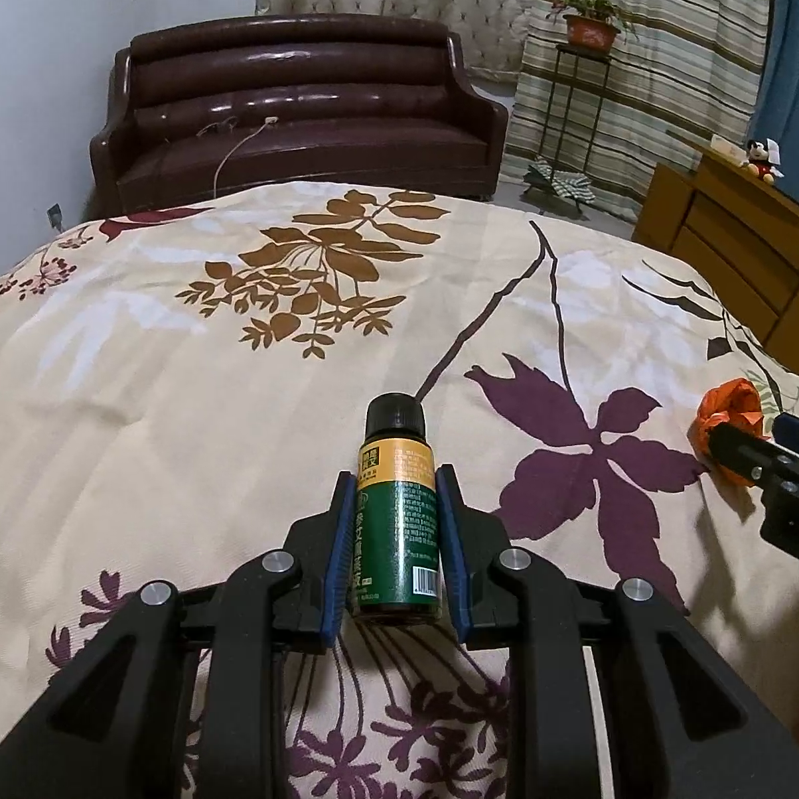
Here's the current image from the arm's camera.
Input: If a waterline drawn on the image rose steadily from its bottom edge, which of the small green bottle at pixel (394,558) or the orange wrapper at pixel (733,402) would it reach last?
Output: the orange wrapper
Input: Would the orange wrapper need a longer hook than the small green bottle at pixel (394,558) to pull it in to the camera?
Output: yes
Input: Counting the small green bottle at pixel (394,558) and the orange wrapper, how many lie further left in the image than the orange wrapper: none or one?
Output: one
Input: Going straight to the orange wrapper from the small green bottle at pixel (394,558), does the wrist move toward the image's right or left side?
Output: right
